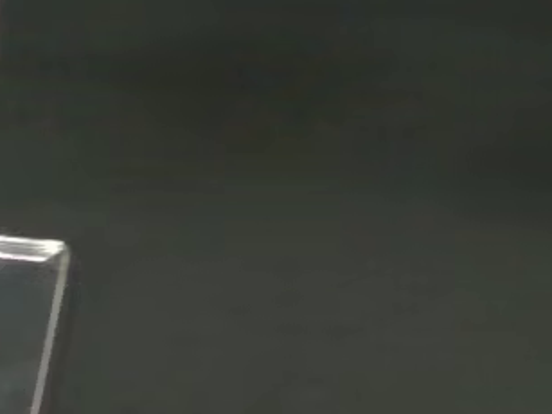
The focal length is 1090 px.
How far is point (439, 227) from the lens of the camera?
49.5cm

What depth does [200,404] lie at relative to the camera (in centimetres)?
43.2

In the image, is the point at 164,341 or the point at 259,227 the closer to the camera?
the point at 164,341

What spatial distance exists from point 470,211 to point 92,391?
0.189 meters

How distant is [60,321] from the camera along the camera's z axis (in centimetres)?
44.8

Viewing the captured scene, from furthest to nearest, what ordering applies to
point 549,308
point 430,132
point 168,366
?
point 430,132 → point 549,308 → point 168,366

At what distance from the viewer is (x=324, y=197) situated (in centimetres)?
50.0

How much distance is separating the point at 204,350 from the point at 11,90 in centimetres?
16.7

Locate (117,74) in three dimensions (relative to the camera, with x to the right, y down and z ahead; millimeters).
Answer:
(-77, -65, 534)

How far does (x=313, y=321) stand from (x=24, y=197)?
140mm

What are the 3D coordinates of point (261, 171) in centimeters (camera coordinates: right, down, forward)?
(-0.7, -1.6, 50.5)

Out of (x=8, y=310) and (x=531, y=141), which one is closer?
(x=8, y=310)

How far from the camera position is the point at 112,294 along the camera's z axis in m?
0.459

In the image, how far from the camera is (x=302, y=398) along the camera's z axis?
17.23 inches

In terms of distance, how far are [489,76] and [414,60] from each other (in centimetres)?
3.8

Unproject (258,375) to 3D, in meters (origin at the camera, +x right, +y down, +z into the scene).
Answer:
(-0.007, 0.068, 0.442)

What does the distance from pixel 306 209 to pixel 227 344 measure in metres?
0.079

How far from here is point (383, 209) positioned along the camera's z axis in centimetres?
49.9

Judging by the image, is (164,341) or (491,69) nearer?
(164,341)

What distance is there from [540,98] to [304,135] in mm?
121

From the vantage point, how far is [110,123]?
51.5cm

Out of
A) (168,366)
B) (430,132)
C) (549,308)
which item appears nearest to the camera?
(168,366)

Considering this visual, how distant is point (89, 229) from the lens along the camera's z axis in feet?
1.566
